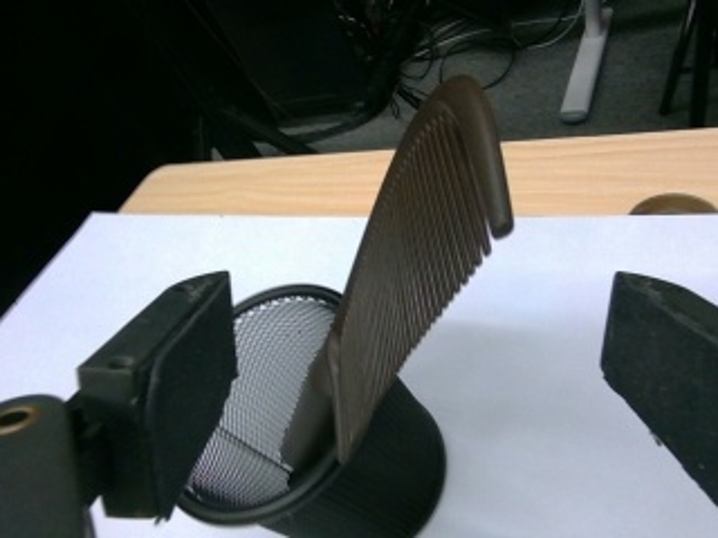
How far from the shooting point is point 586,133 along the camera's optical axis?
1.225m

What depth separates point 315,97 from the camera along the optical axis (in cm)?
162.1

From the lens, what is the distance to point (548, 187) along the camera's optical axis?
1.102 ft

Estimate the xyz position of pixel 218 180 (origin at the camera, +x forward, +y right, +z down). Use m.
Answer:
(0.522, -0.148, -0.094)

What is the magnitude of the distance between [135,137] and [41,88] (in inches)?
10.82

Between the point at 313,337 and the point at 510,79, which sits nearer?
the point at 313,337

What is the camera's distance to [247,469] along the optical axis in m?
0.208

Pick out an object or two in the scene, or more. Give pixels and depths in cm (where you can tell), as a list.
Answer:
- comb [418,270]: 9.6 cm
- cup [328,447]

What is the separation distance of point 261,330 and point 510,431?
0.124 metres

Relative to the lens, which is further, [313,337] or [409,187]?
[313,337]

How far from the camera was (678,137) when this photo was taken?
1.044ft

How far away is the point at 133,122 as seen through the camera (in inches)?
56.04

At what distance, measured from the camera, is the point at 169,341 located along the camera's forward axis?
0.071 m

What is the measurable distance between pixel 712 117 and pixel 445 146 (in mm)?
1356

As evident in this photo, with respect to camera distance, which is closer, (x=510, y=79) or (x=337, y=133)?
(x=510, y=79)

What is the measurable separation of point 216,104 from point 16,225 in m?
0.609

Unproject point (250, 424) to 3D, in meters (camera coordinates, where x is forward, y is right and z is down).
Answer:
(0.219, -0.048, 0.070)

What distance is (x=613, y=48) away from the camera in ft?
4.539
